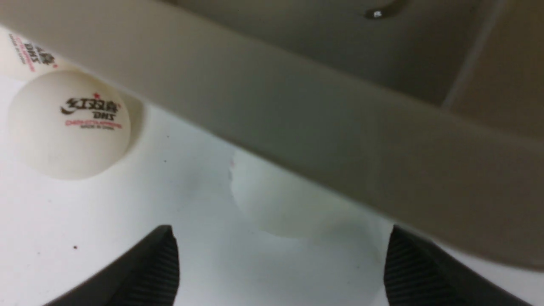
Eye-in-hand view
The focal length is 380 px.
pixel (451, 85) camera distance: 0.133 m.
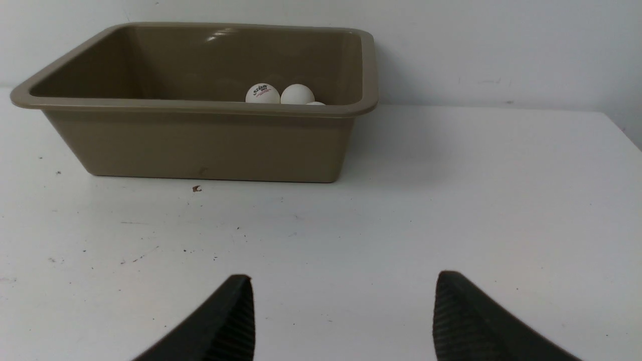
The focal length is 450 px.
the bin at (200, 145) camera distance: 0.394 m.
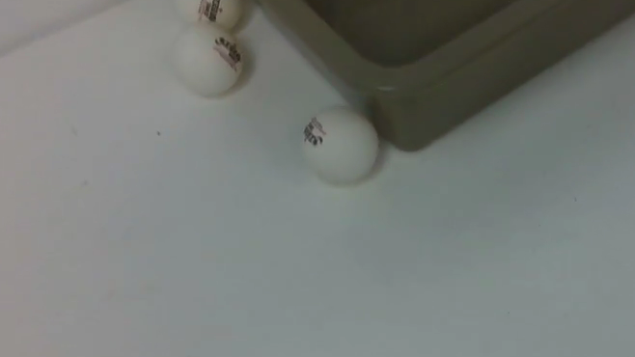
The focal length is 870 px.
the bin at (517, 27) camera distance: 0.401 m.
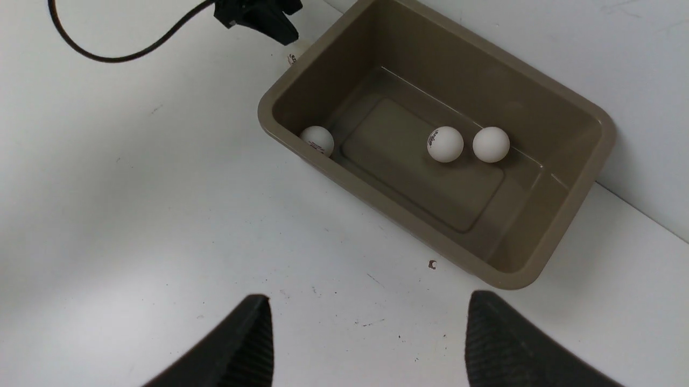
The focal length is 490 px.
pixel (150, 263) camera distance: 0.497 m.
